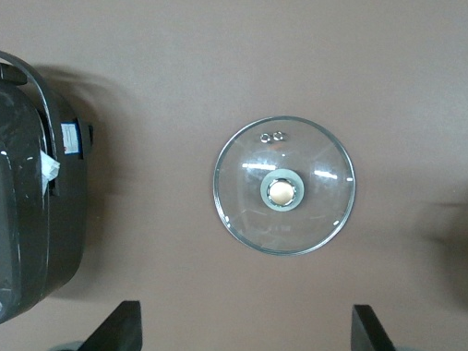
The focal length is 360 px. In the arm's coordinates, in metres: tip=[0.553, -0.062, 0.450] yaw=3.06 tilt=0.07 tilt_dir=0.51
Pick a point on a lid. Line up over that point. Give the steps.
Lid: at (283, 177)
Where the gripper would land: (277, 196)
Offset right in the picture ≈ 0.010 m
Offset up in the picture ≈ 0.027 m
Picture right, in the arm's axes = (cos(yaw), sin(yaw)) = (cos(3.06), sin(3.06)) = (-0.997, 0.082)
Picture up, in the arm's axes = (-sin(yaw), cos(yaw)) = (-0.082, -0.997)
Move = offset right × picture right + offset up × picture up = 0.010 × (-0.997, 0.082) + 0.027 × (-0.082, -0.997) = (-0.012, -0.026) m
Goal = tip + move = (0.553, -0.062) + (-0.012, -0.026) = (0.541, -0.088) m
Distance to move = √((-0.012)² + (-0.026)²) = 0.029 m
Lined up before moving (within 0.02 m)? 0.029 ≥ 0.02, so no
